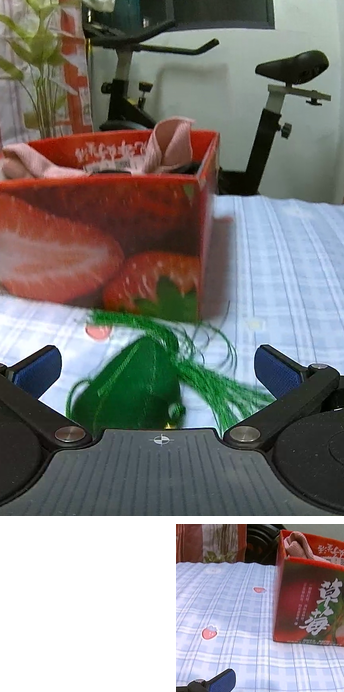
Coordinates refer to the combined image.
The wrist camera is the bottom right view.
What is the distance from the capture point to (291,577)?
187 millimetres

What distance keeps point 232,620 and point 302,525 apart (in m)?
1.155

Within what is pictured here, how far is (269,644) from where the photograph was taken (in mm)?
243

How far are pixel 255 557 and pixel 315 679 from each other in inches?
40.34

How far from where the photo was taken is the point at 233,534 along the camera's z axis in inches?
33.12

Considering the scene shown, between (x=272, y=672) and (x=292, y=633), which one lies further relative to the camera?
(x=292, y=633)

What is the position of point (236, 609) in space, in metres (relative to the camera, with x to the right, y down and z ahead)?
(-0.044, 0.002, 0.312)

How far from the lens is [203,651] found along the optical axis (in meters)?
0.226

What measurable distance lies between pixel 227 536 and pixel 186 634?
687 millimetres

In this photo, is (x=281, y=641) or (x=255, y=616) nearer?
(x=281, y=641)

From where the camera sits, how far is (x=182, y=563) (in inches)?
20.60

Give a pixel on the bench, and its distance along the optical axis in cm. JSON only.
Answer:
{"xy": [190, 617], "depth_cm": 28.6}

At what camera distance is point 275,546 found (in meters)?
1.026

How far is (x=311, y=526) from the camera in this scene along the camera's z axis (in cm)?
114.8

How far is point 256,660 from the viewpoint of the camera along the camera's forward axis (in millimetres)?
217

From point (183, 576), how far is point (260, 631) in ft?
0.980

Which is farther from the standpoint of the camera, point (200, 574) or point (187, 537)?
point (187, 537)

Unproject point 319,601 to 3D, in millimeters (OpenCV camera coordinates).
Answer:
(72, -9, 201)
